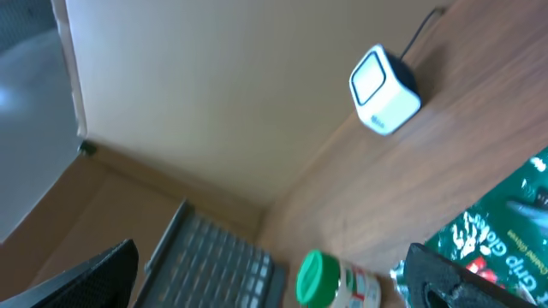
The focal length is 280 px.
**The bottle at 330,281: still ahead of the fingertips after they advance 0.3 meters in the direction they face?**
no

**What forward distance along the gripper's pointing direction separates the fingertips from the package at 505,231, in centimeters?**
About 9.5 centimeters along the axis.

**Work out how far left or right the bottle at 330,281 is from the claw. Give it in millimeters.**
Roughly 64 millimeters right.

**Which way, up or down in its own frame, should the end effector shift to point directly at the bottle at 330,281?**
Move down.

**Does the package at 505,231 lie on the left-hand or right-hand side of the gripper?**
Right, no doubt.

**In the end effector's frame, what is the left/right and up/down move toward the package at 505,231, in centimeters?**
Go 17.7 centimeters right and 7.0 centimeters down.

